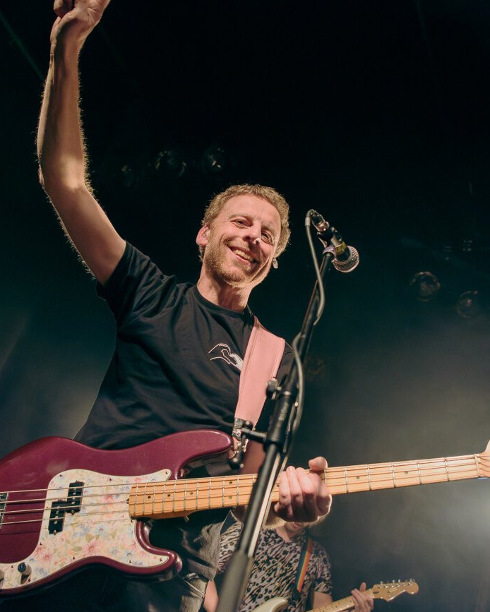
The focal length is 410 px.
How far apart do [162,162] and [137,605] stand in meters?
4.09

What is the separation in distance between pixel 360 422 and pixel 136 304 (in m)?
4.12

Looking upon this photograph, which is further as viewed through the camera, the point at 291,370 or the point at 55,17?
the point at 55,17

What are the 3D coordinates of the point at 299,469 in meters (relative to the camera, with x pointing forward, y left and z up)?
(1.66, -0.22, -0.67)

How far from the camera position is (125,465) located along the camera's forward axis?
5.71 feet

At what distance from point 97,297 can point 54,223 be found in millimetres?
902

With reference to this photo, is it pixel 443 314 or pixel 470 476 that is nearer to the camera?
pixel 470 476

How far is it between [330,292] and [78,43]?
451 centimetres

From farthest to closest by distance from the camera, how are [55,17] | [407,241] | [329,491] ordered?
1. [407,241]
2. [55,17]
3. [329,491]

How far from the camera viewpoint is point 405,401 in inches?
204

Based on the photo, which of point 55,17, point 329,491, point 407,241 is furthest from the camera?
point 407,241

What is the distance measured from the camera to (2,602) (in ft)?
5.07

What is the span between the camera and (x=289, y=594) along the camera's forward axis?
13.4ft

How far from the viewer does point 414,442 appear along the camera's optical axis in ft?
16.5

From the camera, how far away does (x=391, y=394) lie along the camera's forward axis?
527 cm

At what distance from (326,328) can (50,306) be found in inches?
141

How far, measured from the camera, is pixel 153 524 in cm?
168

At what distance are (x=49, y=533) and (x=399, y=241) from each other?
4.93m

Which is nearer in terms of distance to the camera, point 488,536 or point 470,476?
point 470,476

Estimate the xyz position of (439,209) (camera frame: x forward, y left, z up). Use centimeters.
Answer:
(486, -229, 113)

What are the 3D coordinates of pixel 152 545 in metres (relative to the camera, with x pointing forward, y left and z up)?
(1.62, 0.37, -0.96)

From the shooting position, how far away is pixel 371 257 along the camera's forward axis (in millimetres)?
5659

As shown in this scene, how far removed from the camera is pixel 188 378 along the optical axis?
1.99 metres
